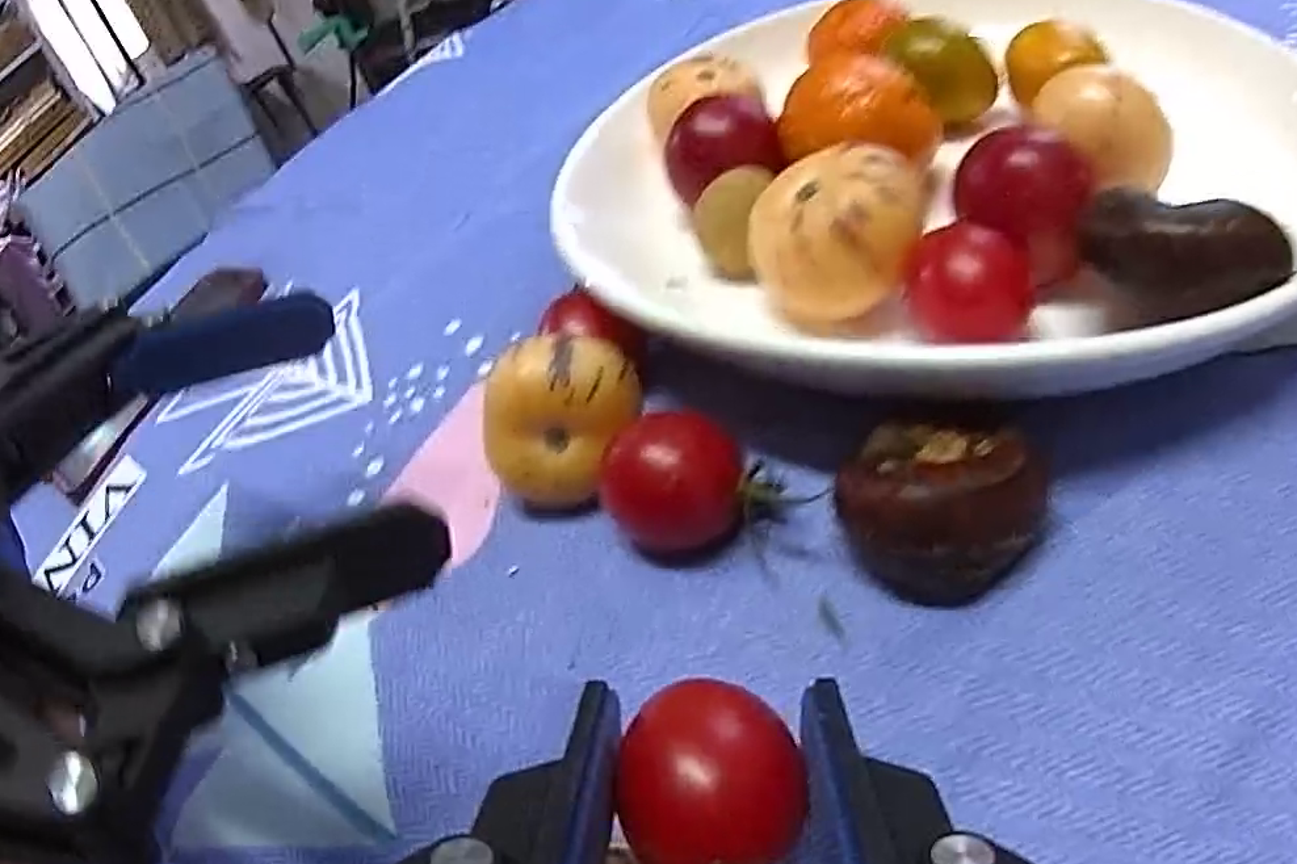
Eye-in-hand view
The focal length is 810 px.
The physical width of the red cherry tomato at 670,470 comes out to 3.0 centimeters.
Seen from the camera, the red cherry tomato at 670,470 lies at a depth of 16.4 centimeters.
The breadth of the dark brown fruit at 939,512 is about 3.9 centimeters.
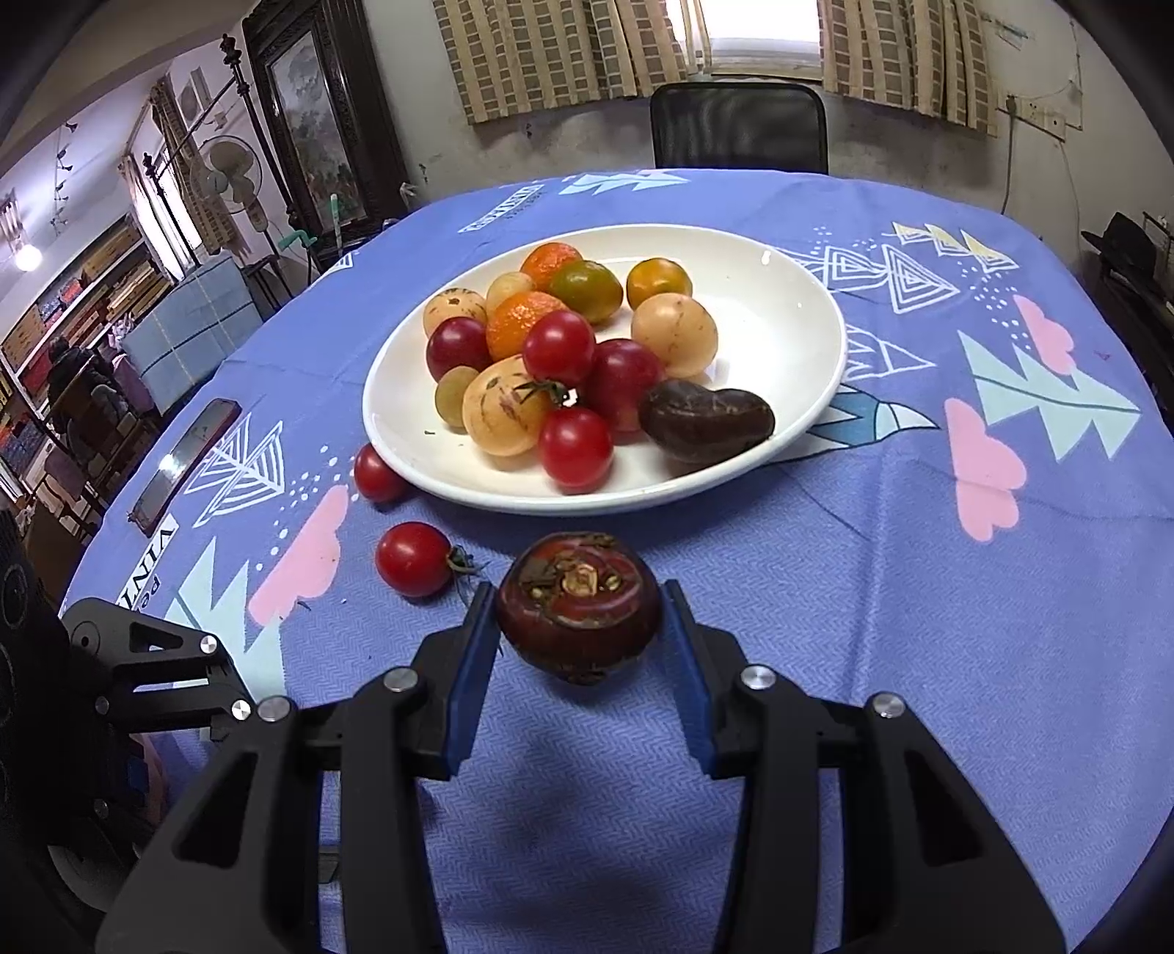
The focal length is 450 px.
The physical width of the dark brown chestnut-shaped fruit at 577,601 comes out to 3.9 centimeters.
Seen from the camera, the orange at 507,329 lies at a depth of 20.5 centimeters.
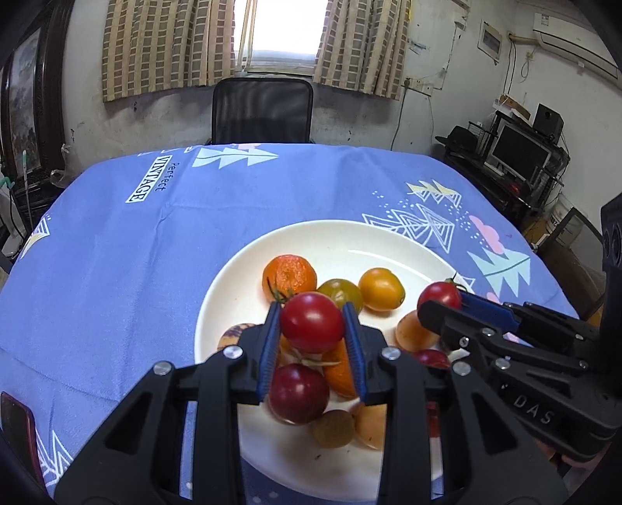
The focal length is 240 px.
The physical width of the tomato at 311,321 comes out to 2.8 centimeters.
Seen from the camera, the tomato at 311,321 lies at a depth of 10.2 centimeters.
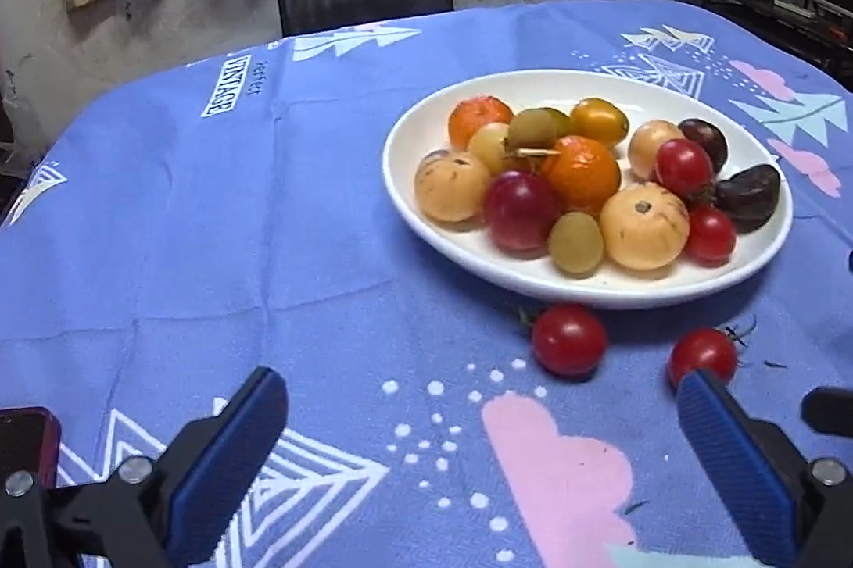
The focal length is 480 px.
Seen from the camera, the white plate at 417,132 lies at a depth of 31.4 centimeters.
